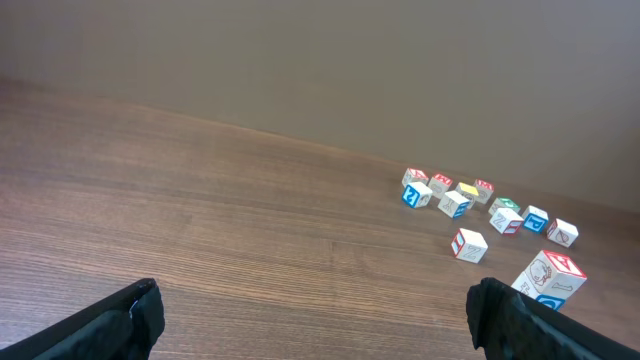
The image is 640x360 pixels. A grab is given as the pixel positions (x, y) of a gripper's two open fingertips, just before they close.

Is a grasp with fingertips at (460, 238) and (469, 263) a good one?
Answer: Yes

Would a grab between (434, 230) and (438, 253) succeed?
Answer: No

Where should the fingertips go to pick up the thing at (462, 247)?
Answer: [[440, 241], [490, 258]]

